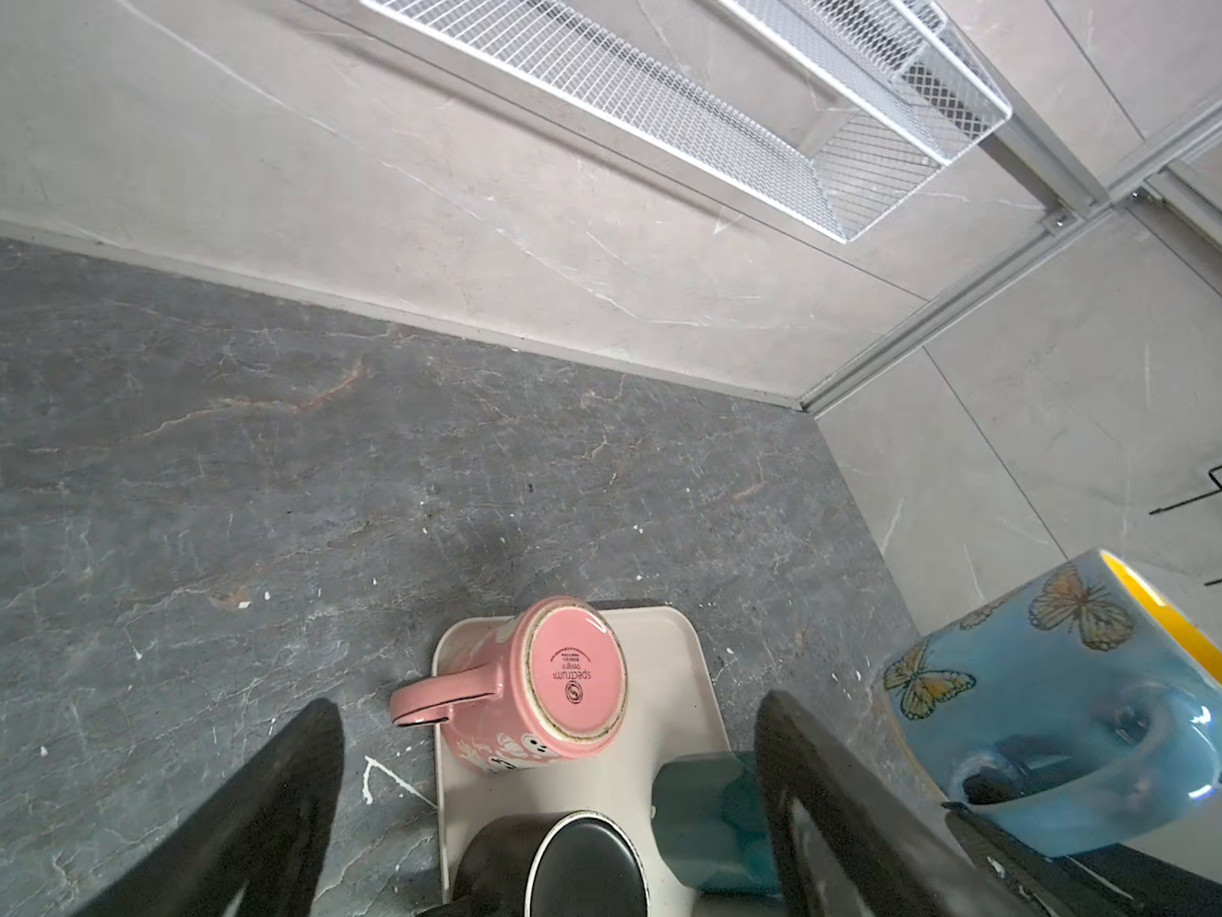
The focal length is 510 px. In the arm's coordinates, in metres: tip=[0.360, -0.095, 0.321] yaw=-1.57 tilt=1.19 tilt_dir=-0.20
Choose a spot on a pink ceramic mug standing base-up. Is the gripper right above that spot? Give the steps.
Pink ceramic mug standing base-up: at (568, 675)
Where the gripper would land: (316, 834)
Error right in the image ≈ 0.111 m
Error up in the image ≈ 0.069 m
Image right, in the arm's axes = (cos(yaw), sin(yaw)) = (cos(-1.57), sin(-1.57)) = (0.001, -1.000)
Image up, in the arm's axes = (-sin(yaw), cos(yaw)) = (1.000, 0.001)
Move = error right × image right + error up × image up = 0.111 × (0.001, -1.000) + 0.069 × (1.000, 0.001) = (0.069, -0.111) m
New position = tip + move = (0.360, -0.095) + (0.069, -0.111) = (0.429, -0.206) m
Distance to move = √(0.069² + (-0.111)²) = 0.131 m
Lined up (within 0.02 m)? 0.131 ≥ 0.02, so no
